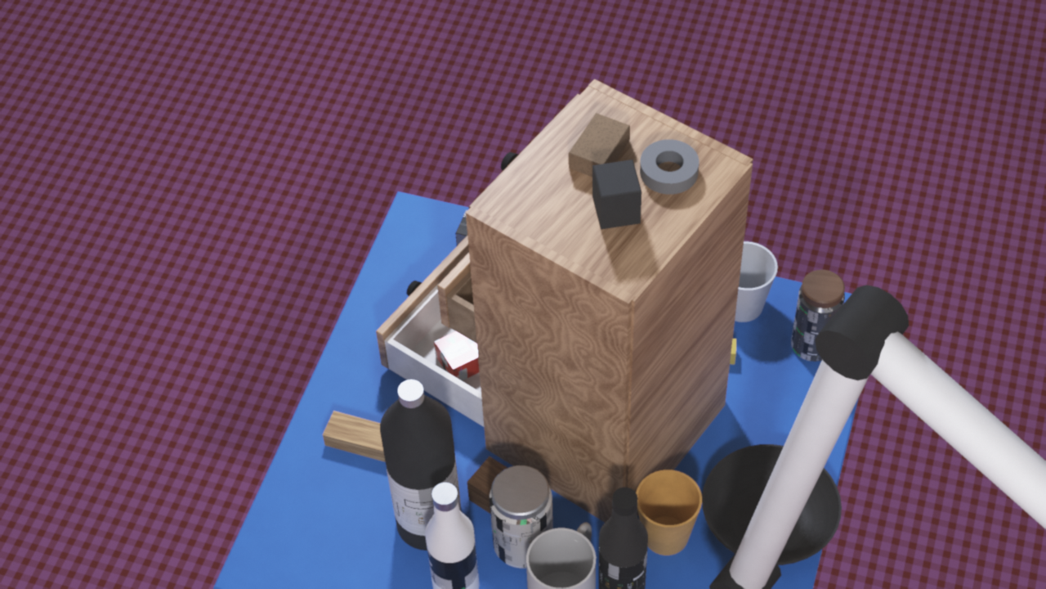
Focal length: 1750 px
From this vantage point, how far off is the block near (354, 435)? No need to be exact.
Answer: 2.4 m
Using depth, how far is the bottle near (623, 545) from the jar near (815, 310)? No need to be exact.
Answer: 0.5 m
Is the bottle near (623, 545) farther from the camera than the spot at pixel (438, 254), or is it the other way around?
Answer: the spot at pixel (438, 254)
